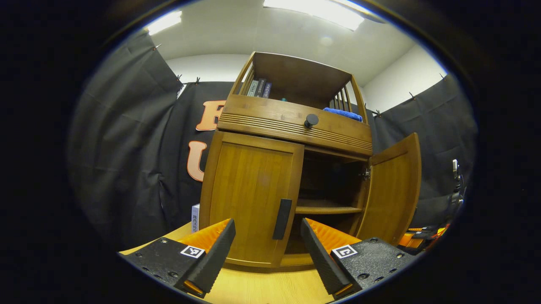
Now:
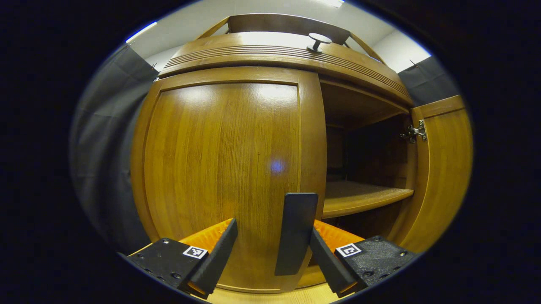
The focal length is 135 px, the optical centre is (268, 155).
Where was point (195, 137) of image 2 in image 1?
[244, 173]
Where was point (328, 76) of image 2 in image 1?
[311, 145]
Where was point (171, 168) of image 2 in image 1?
[229, 186]
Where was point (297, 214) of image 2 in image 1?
[284, 208]
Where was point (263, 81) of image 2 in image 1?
[277, 151]
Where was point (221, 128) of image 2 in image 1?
[256, 172]
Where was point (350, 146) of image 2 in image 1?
[328, 176]
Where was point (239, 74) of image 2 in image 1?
[266, 144]
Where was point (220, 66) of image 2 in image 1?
[256, 136]
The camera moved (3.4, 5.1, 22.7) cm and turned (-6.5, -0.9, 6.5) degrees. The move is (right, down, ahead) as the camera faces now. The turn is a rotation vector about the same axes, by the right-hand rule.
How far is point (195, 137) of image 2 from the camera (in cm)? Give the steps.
In image 1: (244, 173)
Lens distortion: too large to triangulate
Depth by eye ≈ 15.0 cm
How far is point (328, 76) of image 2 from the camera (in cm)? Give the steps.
In image 1: (311, 145)
Lens distortion: too large to triangulate
Depth by eye ≈ 16.8 cm
